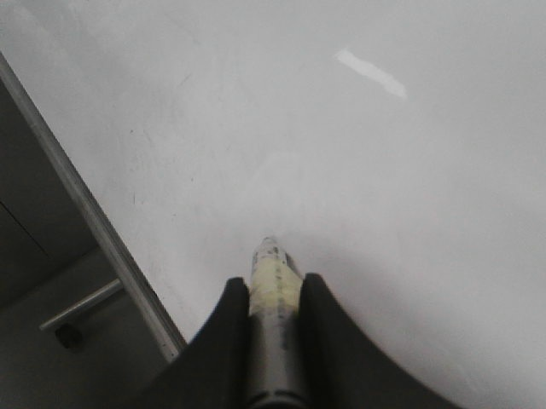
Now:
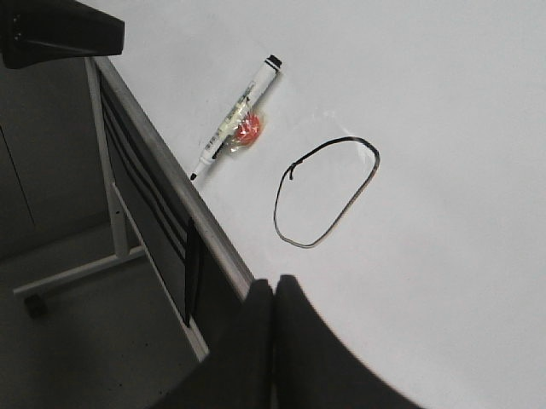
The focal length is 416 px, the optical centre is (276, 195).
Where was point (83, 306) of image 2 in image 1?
[116, 326]
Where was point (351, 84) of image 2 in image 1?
[339, 84]
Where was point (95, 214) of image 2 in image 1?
hidden
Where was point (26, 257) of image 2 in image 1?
[49, 285]
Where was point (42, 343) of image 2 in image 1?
[83, 374]
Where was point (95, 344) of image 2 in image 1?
[136, 365]
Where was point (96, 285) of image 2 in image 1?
[125, 301]
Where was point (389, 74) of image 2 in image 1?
[408, 55]
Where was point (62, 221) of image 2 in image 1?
[74, 243]
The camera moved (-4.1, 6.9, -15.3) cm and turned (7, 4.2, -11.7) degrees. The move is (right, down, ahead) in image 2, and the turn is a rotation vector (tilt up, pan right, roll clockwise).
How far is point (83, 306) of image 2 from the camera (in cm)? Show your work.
Match in image 1: (116, 326)
Lens distortion: small
Without the rotation = (116, 326) rotated by (-7, -4.2, 11.7) degrees = (41, 348)
Disparity in x = 41 - 83 = -42 px
Pixels from centre = 41 - 276 = -235 px
Depth = (focal length * move right - pixels from centre * move ahead) / disparity = (416 * (-4.1) - (-235) * (-15.3)) / (-42) = (-1705.6 - 3595.5) / (-42) = -5301.1 / (-42) = 126.2 cm
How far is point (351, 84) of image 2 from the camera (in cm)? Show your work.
Match in image 1: (339, 84)
Lens distortion: small
Without the rotation = (339, 84) rotated by (-7, -4.2, 11.7) degrees = (323, 149)
Disparity in y = 149 - 84 = 65 px
Pixels from centre = 149 - 195 = -46 px
Depth = (focal length * move down - pixels from centre * move ahead) / disparity = (416 * 6.9 - (-46) * (-15.3)) / 65 = (2870.4 - 703.8) / 65 = 2166.6 / 65 = 33.3 cm
